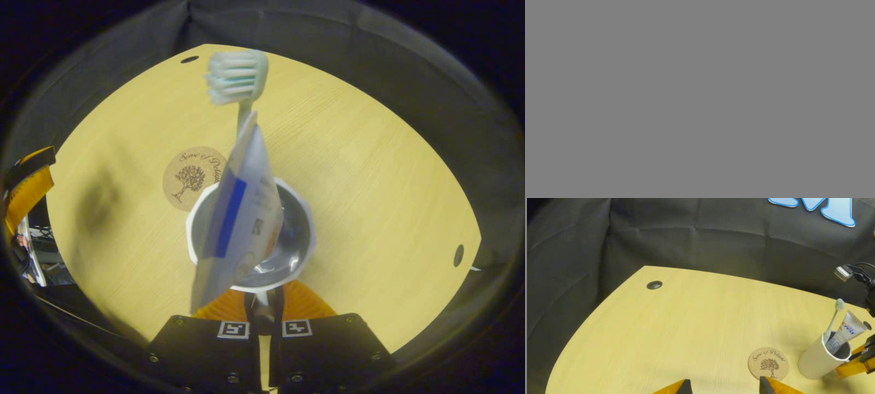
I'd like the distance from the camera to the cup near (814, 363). 22 centimeters.
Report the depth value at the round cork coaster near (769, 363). 28 centimeters.
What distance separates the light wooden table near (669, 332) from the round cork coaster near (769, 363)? 25 centimeters.
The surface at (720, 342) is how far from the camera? 34 centimeters.
